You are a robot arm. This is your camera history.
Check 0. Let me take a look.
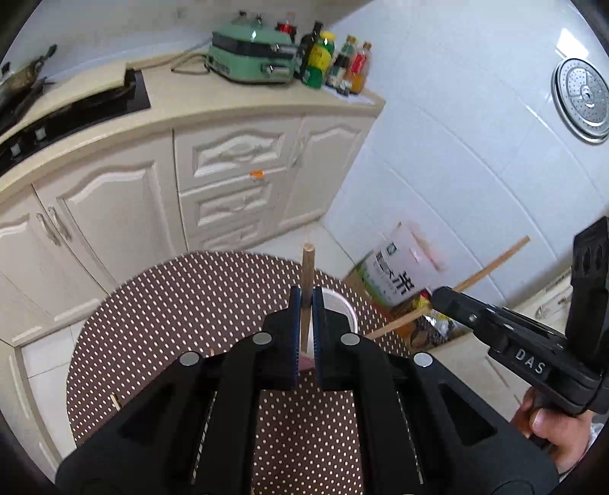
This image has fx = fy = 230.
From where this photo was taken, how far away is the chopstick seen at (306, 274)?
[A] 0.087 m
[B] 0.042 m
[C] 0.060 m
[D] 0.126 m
[D] 0.126 m
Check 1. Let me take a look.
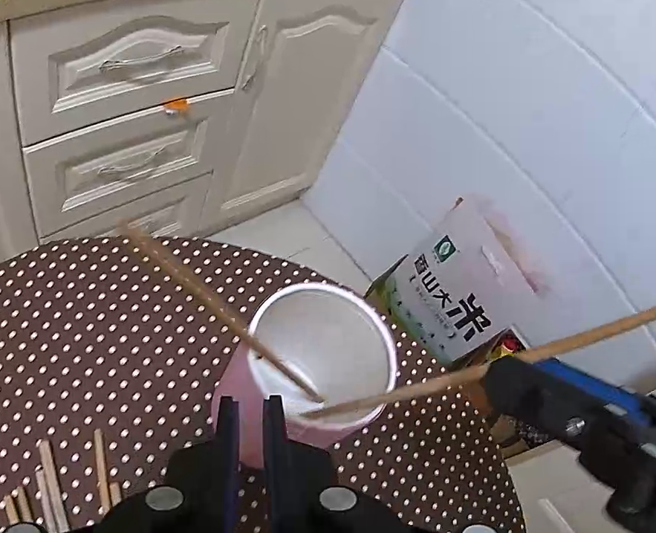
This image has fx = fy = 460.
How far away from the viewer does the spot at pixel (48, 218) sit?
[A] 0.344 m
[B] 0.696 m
[B] 0.696 m
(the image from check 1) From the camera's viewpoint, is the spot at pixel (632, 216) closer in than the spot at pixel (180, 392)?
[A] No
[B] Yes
[A] No
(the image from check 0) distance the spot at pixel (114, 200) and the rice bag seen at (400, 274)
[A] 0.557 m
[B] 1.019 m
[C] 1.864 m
[B] 1.019 m
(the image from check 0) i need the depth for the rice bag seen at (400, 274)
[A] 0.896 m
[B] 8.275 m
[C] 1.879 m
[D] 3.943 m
[A] 0.896 m
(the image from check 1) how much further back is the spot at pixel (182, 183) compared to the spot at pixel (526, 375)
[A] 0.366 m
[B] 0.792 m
[B] 0.792 m
